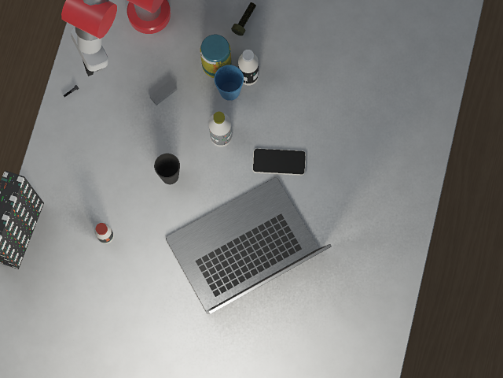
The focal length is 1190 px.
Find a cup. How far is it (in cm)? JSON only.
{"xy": [229, 82], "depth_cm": 328.7}
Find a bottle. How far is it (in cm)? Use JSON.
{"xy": [104, 233], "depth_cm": 309.2}
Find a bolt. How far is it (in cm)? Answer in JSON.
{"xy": [244, 20], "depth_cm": 330.8}
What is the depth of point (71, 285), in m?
3.152
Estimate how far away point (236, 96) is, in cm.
325.1
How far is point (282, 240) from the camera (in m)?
3.164
